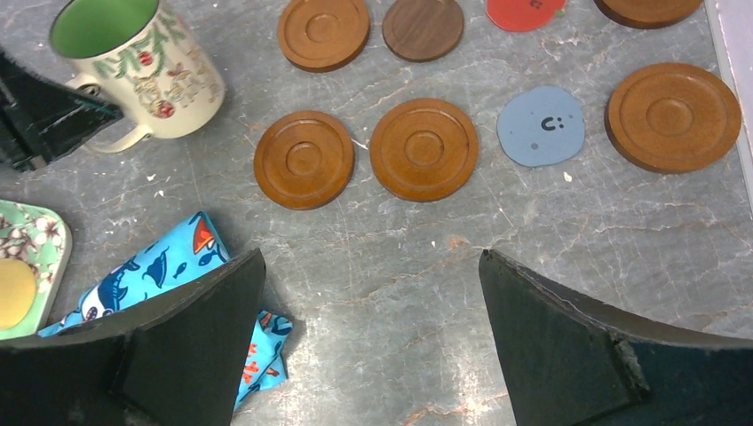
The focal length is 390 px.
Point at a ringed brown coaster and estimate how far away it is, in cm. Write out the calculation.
Position in the image: (305, 155)
Endpoints: (254, 160), (353, 160)
Size in pixels = 353 - 254 = 99 px
Physical size ≈ 10.9 cm
Distance from the camera = focal length · physical size / size in pixels = 390 · 10.9 / 99 = 42.9 cm
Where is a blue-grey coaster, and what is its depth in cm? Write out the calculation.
Position in the image: (540, 123)
Endpoints: (498, 135), (582, 118)
Size in pixels = √((582 - 498)² + (135 - 118)²) = 86 px
Physical size ≈ 8.3 cm
Distance from the camera = focal length · physical size / size in pixels = 390 · 8.3 / 86 = 37.6 cm
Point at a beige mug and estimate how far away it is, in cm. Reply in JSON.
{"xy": [123, 68], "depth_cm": 31.3}
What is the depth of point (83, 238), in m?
0.44
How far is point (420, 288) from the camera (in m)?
0.37
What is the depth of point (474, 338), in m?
0.35
